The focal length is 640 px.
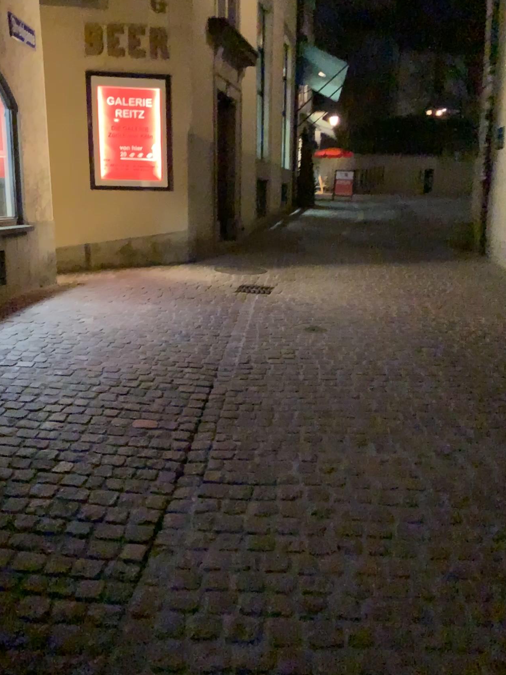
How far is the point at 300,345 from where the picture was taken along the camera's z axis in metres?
4.70

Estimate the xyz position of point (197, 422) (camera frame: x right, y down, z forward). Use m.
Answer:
(-0.28, 0.44, 3.29)

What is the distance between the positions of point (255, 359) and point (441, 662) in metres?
2.76

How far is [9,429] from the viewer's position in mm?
3060

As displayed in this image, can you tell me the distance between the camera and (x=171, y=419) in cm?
330

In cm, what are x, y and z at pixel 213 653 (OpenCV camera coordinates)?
(-11, 86, 176)

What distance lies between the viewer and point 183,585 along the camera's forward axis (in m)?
2.05

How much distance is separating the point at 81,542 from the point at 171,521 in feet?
1.10

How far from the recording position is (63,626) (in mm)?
1840

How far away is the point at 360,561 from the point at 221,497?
2.13ft

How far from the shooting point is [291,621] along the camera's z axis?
1878mm

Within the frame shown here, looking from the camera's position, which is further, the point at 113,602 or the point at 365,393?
the point at 365,393

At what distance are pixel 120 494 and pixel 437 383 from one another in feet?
6.98

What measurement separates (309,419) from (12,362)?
1.92 metres

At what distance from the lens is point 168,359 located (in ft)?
13.8

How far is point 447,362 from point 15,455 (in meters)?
2.76

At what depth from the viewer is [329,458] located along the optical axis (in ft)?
9.51

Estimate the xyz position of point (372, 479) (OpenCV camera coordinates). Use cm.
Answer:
(50, 60, 269)

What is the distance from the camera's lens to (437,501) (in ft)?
8.25
